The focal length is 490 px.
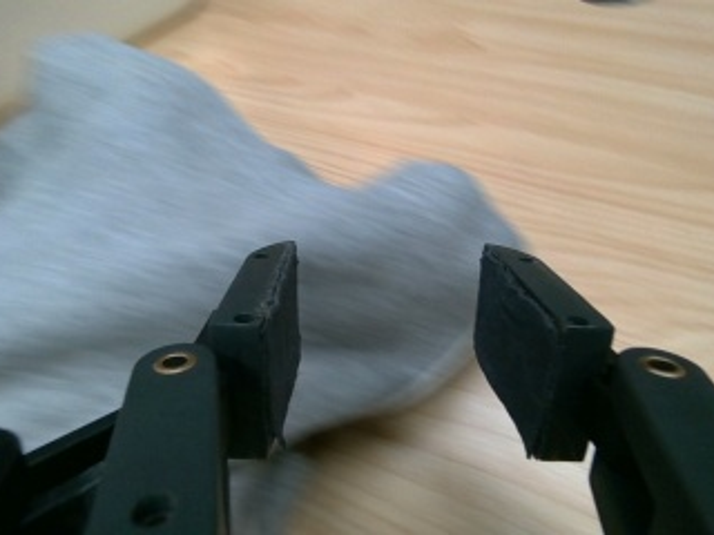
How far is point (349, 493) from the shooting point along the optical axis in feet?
0.427

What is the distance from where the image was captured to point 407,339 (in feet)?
0.446

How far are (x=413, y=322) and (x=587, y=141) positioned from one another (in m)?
0.128

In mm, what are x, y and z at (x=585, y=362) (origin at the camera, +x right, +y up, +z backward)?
(34, -14, -73)

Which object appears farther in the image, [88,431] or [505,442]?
[505,442]

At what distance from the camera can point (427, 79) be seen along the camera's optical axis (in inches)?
9.74

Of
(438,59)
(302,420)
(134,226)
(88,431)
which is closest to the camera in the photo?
(88,431)

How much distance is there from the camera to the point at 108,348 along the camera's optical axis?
0.120 m

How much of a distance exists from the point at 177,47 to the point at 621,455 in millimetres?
322

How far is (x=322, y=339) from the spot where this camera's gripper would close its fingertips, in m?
0.021

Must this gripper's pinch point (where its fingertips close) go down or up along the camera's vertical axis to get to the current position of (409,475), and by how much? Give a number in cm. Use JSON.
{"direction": "down", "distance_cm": 5.0}

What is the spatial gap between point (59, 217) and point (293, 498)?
0.114m

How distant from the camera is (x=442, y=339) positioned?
0.136 m

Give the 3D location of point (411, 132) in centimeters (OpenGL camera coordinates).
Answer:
(2.5, 6.2, -22.2)

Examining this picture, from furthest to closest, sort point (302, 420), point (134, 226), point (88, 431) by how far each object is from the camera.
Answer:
point (134, 226) → point (302, 420) → point (88, 431)

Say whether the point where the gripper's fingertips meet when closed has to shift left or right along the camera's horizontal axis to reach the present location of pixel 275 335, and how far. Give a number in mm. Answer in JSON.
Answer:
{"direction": "left", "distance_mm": 20}

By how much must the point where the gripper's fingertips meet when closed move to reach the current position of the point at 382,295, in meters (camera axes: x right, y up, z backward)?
(0.000, -0.001, -0.020)

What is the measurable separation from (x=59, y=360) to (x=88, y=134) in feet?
0.299

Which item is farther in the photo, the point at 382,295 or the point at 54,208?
the point at 54,208

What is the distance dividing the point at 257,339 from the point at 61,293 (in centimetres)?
9.1

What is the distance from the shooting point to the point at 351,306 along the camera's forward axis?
0.122m

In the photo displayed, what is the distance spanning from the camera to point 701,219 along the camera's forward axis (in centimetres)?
17.3

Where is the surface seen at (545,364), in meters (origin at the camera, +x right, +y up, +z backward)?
(0.029, -0.015, -0.076)

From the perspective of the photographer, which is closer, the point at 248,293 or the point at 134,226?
the point at 248,293

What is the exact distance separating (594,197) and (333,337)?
12.3 cm

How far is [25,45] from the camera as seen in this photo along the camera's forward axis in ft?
0.862

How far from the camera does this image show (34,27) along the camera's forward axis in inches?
10.28
